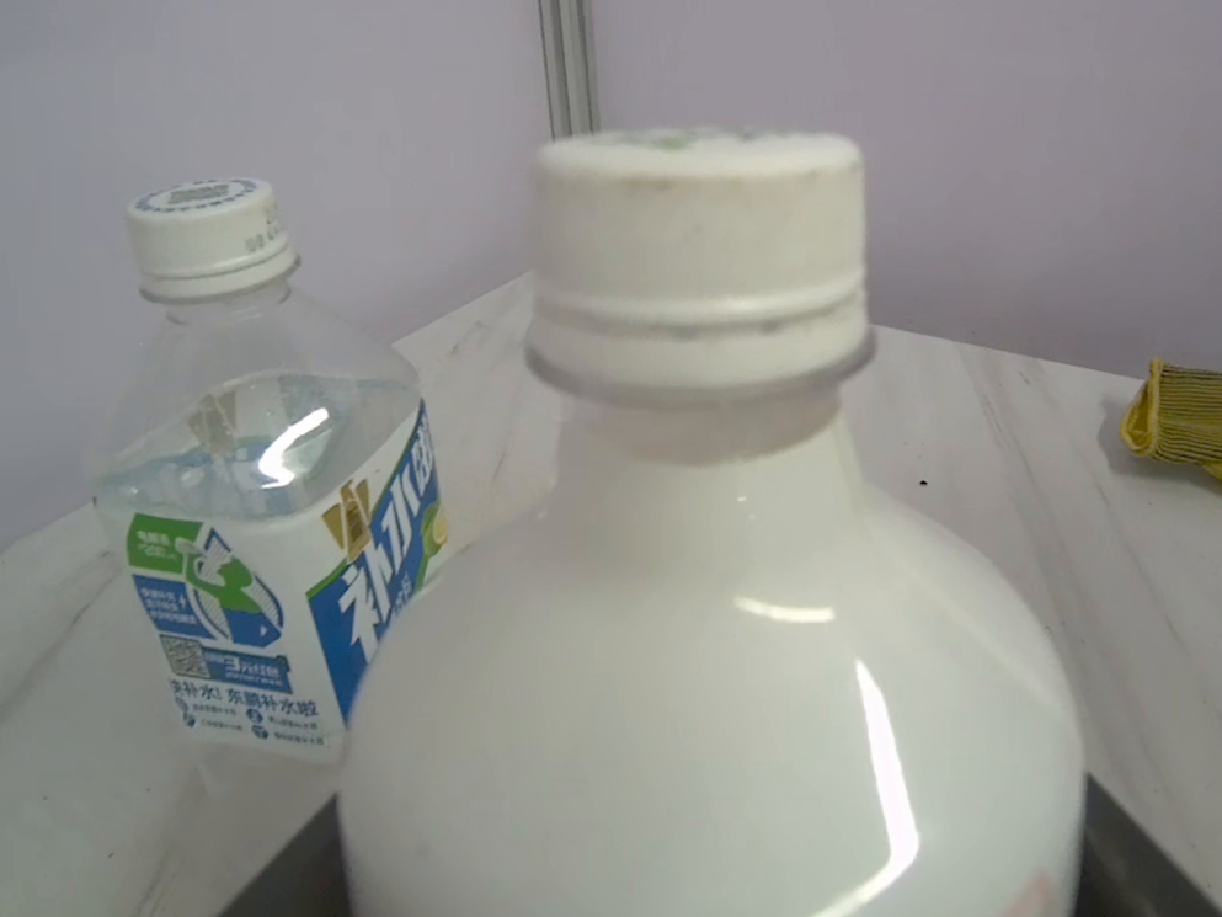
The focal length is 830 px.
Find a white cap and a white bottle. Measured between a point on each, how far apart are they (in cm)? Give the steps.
White cap: pixel (700, 251), depth ≈ 6.4 cm
White bottle: pixel (709, 800), depth ≈ 6.0 cm
Gap across the image ≈ 3.8 cm
Depth gap = 6.4 - 6.0 = 0.4 cm
Total distance = √(gap across the image² + depth gap²) = √(3.8² + 0.4²) = 3.8 cm
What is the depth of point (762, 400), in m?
0.07
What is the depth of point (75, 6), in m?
0.40
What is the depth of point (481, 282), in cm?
67.8
